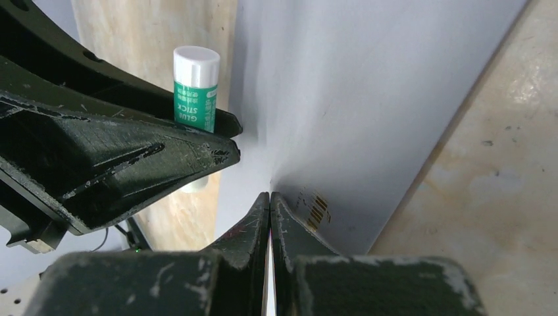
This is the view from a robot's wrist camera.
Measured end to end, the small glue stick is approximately 1.4 in.
